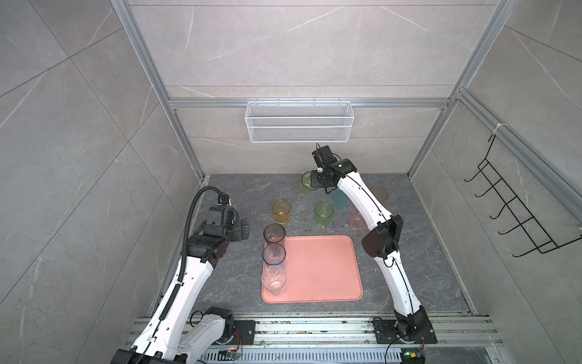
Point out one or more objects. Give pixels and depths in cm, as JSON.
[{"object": "dark grey tall glass", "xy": [272, 231], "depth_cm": 85.1}, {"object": "blue tall glass", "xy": [273, 255], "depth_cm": 86.0}, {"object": "green short glass", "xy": [323, 213], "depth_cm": 104.7}]
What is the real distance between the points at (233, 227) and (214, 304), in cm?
34.3
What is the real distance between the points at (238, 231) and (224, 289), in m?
0.308
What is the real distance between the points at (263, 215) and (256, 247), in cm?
17.7
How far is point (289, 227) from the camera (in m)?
1.019
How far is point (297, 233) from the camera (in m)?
0.998
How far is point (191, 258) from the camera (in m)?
0.486
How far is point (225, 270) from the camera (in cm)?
89.1
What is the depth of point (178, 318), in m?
0.417
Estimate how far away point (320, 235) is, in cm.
100.4
